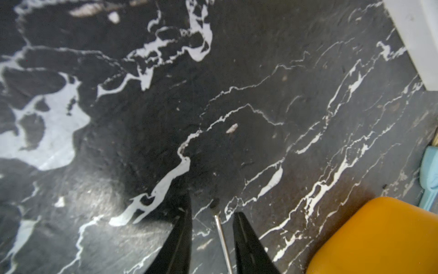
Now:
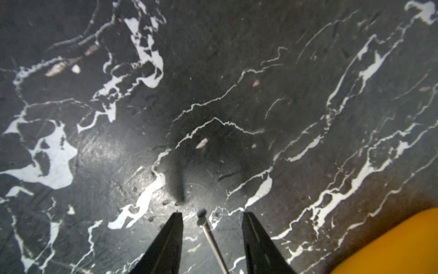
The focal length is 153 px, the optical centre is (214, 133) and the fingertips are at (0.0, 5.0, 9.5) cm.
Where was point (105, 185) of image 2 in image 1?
[117, 168]
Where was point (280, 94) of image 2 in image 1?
[300, 92]
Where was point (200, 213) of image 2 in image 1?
[217, 204]
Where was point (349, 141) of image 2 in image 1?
[336, 140]
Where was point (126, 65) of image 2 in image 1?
[174, 29]
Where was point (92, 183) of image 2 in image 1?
[100, 165]
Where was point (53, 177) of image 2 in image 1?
[44, 153]
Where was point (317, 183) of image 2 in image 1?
[313, 175]
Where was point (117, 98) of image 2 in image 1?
[157, 63]
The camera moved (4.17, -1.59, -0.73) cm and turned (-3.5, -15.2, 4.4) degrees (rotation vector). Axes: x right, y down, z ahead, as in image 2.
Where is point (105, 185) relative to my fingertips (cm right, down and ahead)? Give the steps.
Match in image 1: (117, 168)
Lens distortion: small
With the camera's turn undone = (117, 168) rotated by (3.5, 15.2, -4.4) degrees = (170, 160)
Parallax in x = 170 - 105 = 65 px
Pixels from centre = 170 - 214 = -44 px
Depth = (focal length · move right - pixels from centre · move ahead) / parallax = (153 · 4.17 - (-44) · (-0.73)) / 65 = (638.01 - 32.12) / 65 = 605.89 / 65 = 9.3 cm
Right of the camera ≈ -6.6 cm
Down from the camera ≈ 2.9 cm
From the fingertips = (right, down, depth) - fingertips = (-6.6, 2.9, 9.3) - (0.0, 5.0, 9.5) = (-6.6, -2.1, -0.2) cm
Would the fingertips close on that exact spot? no
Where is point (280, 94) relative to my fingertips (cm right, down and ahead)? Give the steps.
Match in image 1: (300, 92)
Lens distortion: small
With the camera's turn undone = (300, 92) rotated by (3.5, 15.2, -4.4) degrees = (363, 61)
Parallax in x = 363 - 280 = 83 px
Pixels from centre = 363 - 214 = 149 px
Depth = (focal length · move right - pixels from centre · move ahead) / parallax = (153 · 4.17 - 149 · (-0.73)) / 83 = (638.01 - (-108.77)) / 83 = 746.78 / 83 = 9.0 cm
Right of the camera = (x - centre x) · depth / focal length = (280 - 214) · 9.0 / 153 = 3.9 cm
Down from the camera = (y - centre y) · depth / focal length = (94 - 133) · 9.0 / 153 = -2.3 cm
From the fingertips = (right, down, depth) - fingertips = (3.9, -2.3, 9.0) - (0.0, 5.0, 9.5) = (3.9, -7.3, -0.5) cm
Would the fingertips close on that exact spot? no
